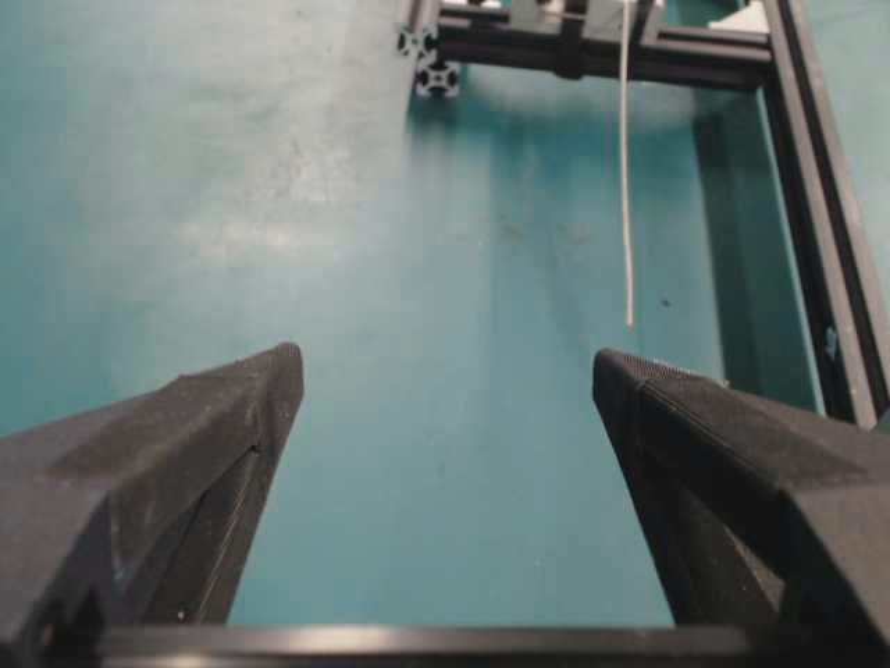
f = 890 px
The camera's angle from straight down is 37°.
